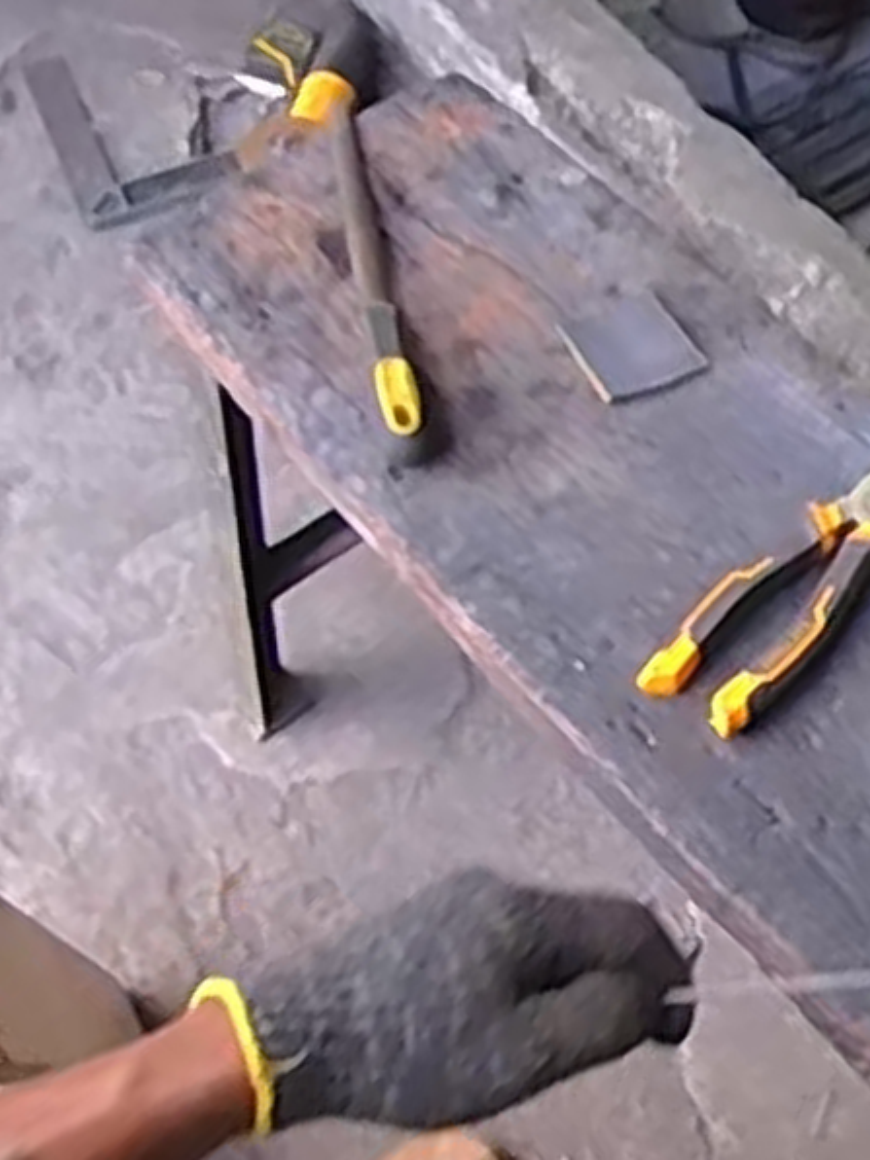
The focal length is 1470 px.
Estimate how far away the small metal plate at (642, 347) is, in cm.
77.9
